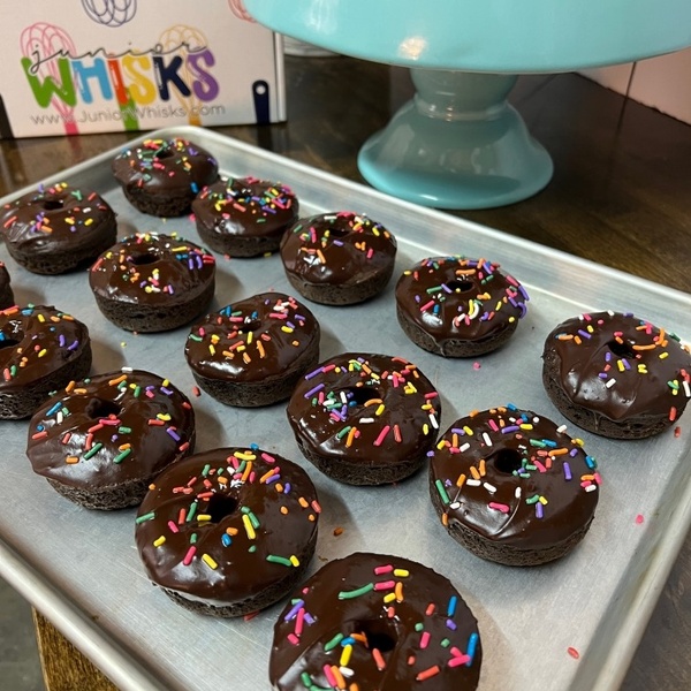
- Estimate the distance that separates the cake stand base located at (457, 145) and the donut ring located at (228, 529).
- 12.2 in.
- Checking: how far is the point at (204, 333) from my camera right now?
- 22.3 in.
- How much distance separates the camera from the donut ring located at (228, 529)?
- 18.4 in.
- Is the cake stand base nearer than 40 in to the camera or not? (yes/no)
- Yes.
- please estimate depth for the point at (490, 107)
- 26.1 in.
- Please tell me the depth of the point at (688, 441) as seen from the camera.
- 20.7 in.
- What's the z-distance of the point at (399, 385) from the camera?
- 20.8 in.
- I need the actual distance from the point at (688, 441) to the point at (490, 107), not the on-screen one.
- 10.0 in.
